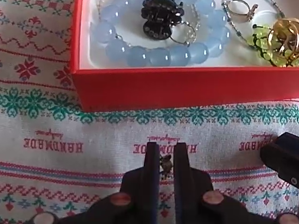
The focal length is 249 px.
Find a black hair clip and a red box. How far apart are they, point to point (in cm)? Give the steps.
Black hair clip: at (161, 18), depth: about 13.1 cm
Red box: at (208, 86), depth: about 12.8 cm
Offset across the image: about 4.4 cm
Depth offset = 13.1 - 12.8 = 0.3 cm
Distance = sqrt(offset across the image^2 + depth offset^2) = sqrt(4.4^2 + 0.3^2) = 4.4 cm
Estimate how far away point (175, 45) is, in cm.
13.3
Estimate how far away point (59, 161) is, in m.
0.129
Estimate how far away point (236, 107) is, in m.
0.162
